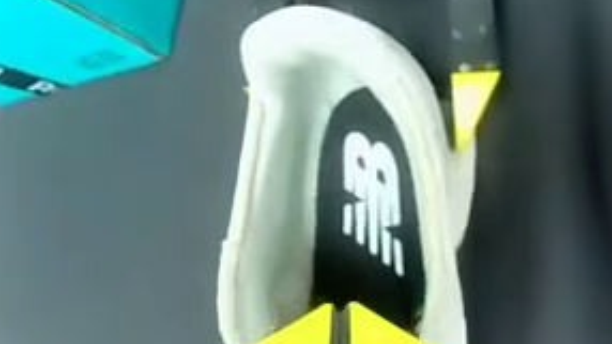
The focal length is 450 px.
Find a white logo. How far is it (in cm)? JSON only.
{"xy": [369, 161], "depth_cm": 19.7}
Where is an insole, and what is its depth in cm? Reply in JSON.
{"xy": [369, 257], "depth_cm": 18.7}
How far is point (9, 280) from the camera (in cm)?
33.9
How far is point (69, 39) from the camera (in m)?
0.264
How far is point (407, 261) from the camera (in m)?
0.181
